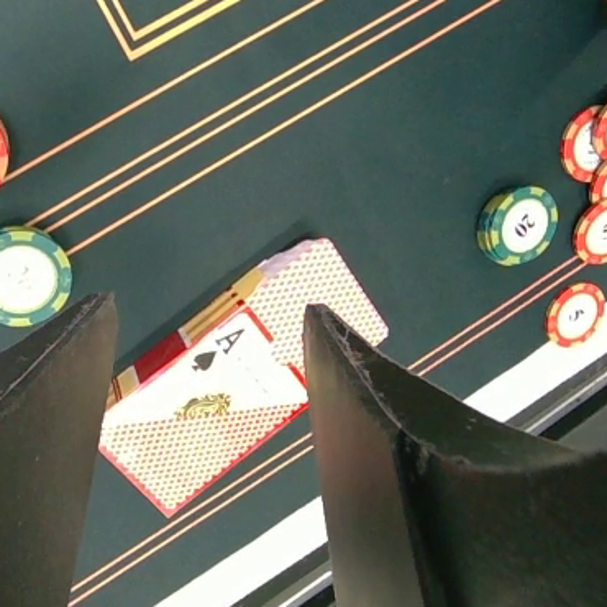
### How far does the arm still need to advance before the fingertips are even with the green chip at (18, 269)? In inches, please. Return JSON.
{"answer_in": 2.7}

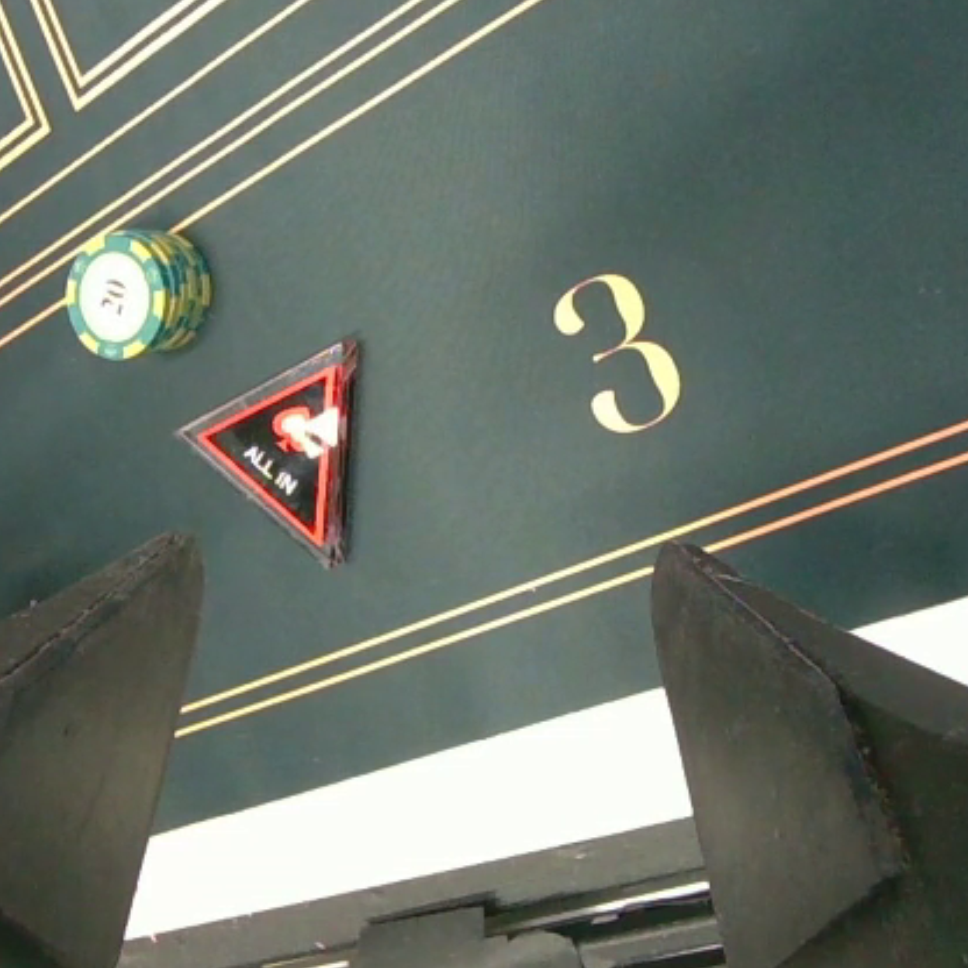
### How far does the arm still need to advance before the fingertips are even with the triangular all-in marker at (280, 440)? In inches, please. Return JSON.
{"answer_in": 4.1}

